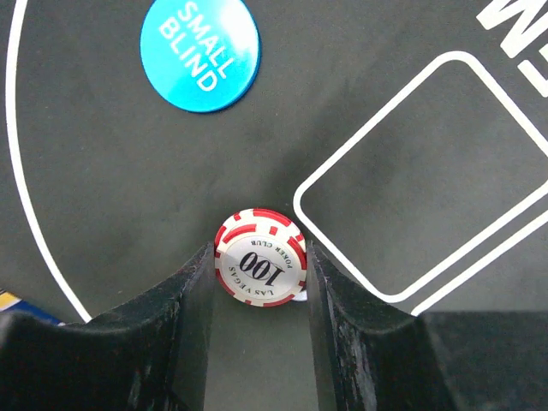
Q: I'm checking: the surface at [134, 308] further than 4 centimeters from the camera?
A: yes
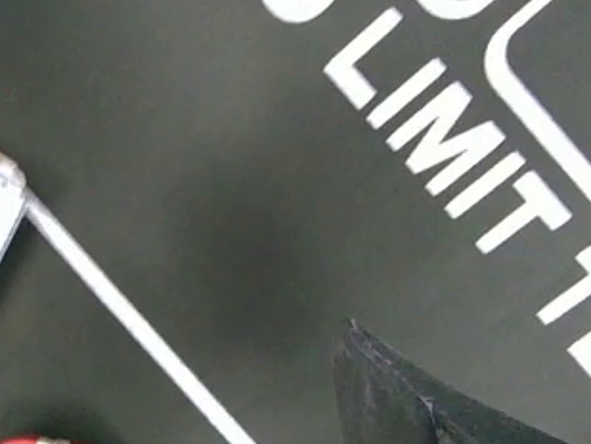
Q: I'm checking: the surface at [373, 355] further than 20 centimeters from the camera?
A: no
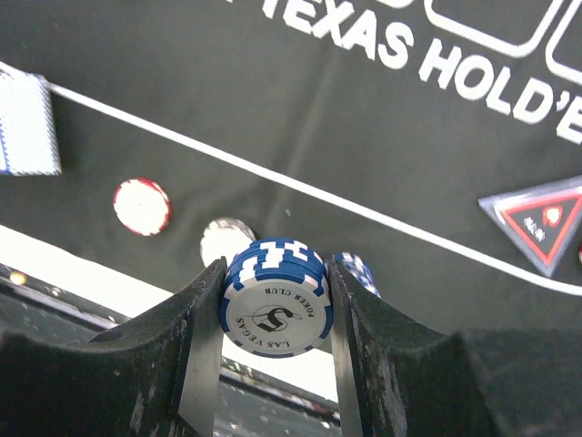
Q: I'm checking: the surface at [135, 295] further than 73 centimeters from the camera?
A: no
